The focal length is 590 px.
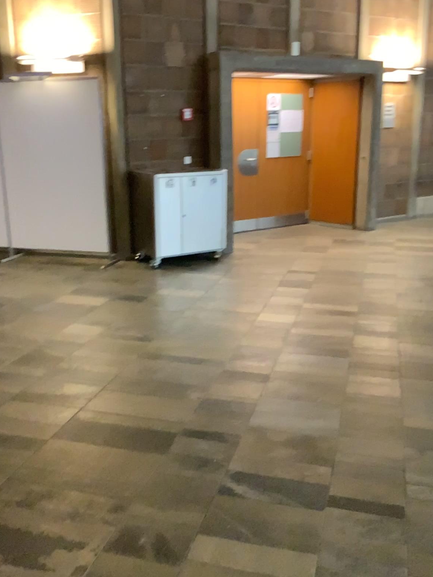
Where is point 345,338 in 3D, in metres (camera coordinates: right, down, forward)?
(0.92, 0.36, 4.24)

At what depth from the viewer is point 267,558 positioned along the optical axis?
2.13 m

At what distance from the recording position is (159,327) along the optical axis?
4497mm

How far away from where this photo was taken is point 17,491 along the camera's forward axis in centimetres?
252

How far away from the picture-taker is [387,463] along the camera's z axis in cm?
270

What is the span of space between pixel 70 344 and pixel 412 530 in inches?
104

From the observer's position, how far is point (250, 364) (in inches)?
151

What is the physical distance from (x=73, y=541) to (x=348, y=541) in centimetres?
102

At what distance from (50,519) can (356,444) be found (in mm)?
1424

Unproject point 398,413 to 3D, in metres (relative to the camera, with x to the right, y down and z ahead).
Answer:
(0.96, 0.66, 3.15)

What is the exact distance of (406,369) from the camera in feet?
12.2

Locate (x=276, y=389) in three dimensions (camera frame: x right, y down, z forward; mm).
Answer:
(346, 585, 3469)

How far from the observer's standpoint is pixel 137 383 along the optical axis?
140 inches

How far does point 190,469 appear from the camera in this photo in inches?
105

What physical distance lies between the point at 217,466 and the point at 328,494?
508 mm

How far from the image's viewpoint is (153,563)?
2.11 meters

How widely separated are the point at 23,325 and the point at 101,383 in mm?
1332
